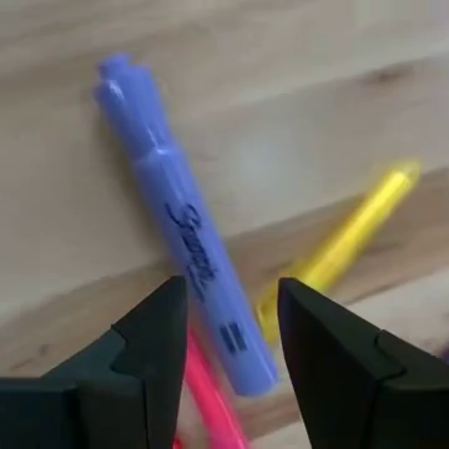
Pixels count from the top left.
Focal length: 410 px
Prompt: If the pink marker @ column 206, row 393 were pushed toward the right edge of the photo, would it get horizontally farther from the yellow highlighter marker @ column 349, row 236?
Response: no

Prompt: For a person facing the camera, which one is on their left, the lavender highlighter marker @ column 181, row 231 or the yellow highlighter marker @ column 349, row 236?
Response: the yellow highlighter marker

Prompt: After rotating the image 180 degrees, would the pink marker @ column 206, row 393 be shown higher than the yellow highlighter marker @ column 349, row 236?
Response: yes

